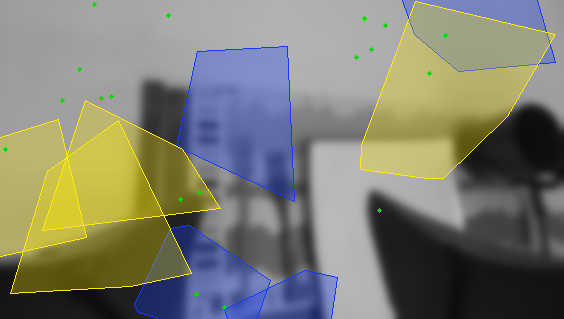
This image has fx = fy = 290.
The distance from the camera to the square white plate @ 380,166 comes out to 37 cm.
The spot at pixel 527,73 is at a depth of 52 cm.
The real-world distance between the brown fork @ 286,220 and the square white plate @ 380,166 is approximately 14 cm.
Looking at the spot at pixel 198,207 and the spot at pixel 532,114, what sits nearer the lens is the spot at pixel 198,207.
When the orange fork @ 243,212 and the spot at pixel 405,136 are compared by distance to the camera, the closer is the orange fork @ 243,212.
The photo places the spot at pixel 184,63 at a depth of 33 cm.
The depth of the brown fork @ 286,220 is 32 cm.
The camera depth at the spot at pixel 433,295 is 8 cm.
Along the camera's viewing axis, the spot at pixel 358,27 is 42 cm out.
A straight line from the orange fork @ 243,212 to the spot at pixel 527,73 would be 57 cm long.
